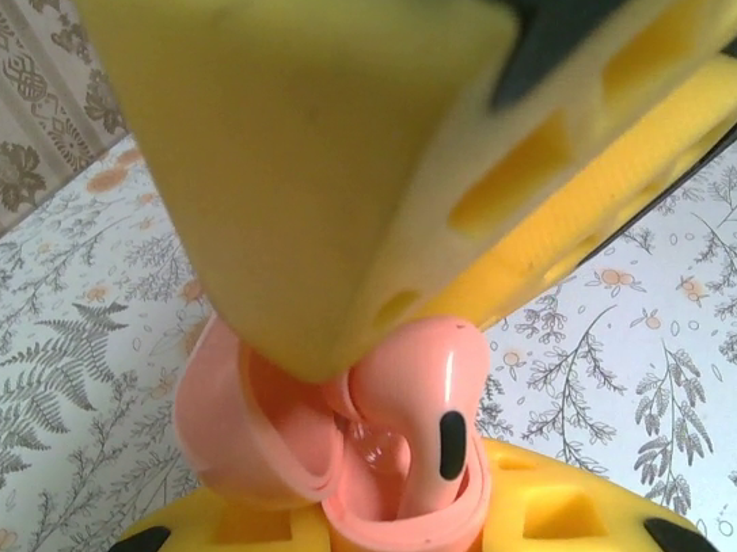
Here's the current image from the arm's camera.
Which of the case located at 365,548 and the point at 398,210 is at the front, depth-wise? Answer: The point at 398,210.
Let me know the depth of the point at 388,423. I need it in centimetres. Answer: 6.2 cm.
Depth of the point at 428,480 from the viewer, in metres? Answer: 0.061 m.
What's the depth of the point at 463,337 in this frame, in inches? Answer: 2.5 in.
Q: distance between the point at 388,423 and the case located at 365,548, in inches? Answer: 0.5 in.
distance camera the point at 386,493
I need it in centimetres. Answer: 6.8 cm.
